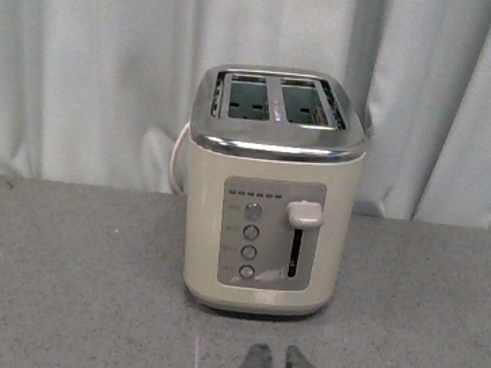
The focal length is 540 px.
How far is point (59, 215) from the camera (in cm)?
68.3
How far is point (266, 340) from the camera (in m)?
0.509
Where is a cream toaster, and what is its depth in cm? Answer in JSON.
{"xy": [247, 198], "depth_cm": 44.9}
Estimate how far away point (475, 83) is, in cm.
60.3
